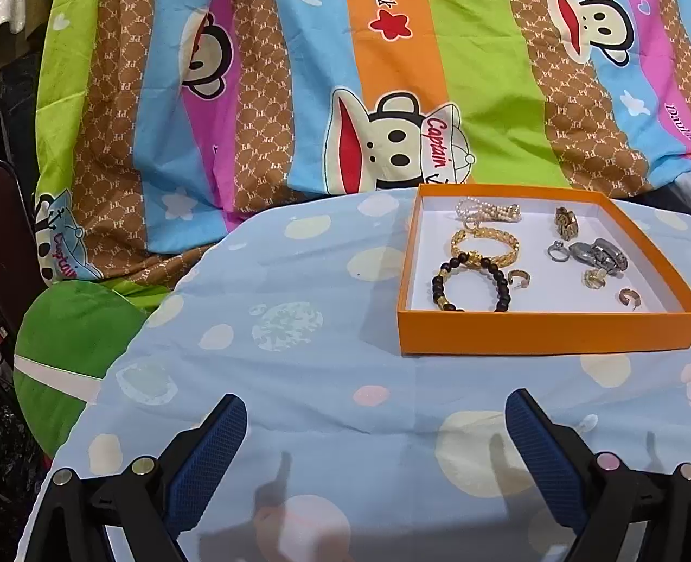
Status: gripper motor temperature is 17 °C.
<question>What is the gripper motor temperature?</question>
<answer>17 °C</answer>
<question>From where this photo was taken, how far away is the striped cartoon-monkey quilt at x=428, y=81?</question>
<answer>423 millimetres</answer>
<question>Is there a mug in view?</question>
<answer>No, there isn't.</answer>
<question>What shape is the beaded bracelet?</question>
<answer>The beaded bracelet is a round loop.</answer>
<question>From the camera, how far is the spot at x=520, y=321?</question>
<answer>155 millimetres</answer>
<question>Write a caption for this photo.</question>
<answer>Robot gripper jaws face a shallow tray of jewelry on a spotted cloth.</answer>
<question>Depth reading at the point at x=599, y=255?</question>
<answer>216 millimetres</answer>
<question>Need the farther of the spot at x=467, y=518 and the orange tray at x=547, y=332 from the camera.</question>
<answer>the orange tray at x=547, y=332</answer>
